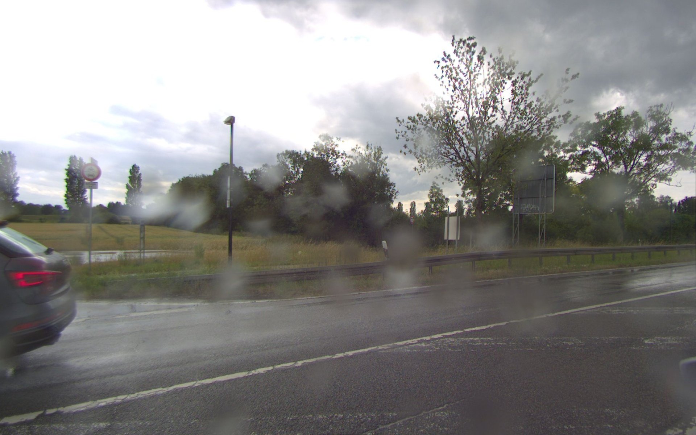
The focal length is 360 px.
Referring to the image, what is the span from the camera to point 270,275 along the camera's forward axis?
28.9ft

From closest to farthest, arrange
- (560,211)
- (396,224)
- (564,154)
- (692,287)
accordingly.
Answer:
(692,287)
(564,154)
(396,224)
(560,211)

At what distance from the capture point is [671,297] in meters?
7.46

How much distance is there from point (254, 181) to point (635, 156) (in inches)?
1739

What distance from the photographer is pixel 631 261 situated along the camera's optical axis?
15.9 metres

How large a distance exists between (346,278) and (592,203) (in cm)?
4656

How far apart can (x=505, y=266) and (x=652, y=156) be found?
24.2 metres

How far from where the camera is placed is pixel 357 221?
115ft

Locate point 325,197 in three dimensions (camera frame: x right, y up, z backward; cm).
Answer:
(-234, 206, -3342)

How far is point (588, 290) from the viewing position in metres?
7.99

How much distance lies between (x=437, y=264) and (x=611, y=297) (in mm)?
5800

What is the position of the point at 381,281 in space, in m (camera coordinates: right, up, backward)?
(0.79, -1.52, -9.17)

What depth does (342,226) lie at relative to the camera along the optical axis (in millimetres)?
34861

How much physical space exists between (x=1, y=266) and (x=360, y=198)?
33.7m

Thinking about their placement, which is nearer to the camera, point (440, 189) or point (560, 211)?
point (440, 189)

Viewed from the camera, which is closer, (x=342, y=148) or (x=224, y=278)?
(x=224, y=278)

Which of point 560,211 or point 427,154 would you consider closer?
point 427,154

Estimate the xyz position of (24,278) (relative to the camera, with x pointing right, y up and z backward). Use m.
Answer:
(-2.83, -0.49, -3.10)

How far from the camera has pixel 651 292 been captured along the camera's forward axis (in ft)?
26.3

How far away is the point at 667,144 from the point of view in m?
23.7

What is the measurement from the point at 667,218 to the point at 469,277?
2340 inches

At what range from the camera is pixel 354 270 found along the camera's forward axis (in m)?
9.63

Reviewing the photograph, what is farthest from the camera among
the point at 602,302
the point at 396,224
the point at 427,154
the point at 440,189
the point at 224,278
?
the point at 440,189
